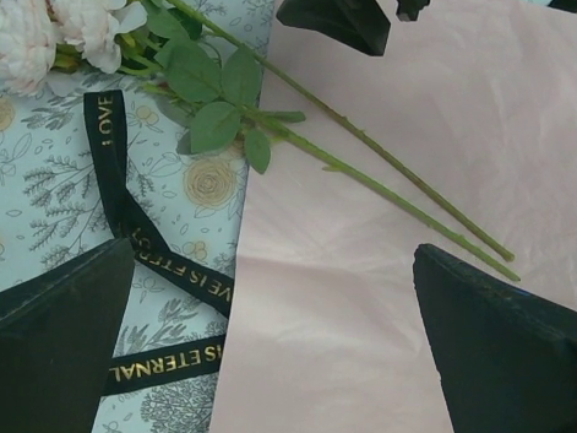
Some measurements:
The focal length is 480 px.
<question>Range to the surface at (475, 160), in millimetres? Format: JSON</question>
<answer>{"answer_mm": 409}</answer>
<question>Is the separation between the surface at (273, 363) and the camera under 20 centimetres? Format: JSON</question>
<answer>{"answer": false}</answer>
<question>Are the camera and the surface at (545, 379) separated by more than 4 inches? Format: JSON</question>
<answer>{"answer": false}</answer>
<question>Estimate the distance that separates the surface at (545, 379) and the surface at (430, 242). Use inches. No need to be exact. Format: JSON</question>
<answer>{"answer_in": 13}</answer>
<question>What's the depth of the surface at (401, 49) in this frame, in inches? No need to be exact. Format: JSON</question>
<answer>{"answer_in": 16}</answer>
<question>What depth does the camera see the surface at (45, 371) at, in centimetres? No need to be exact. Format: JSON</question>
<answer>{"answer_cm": 9}</answer>
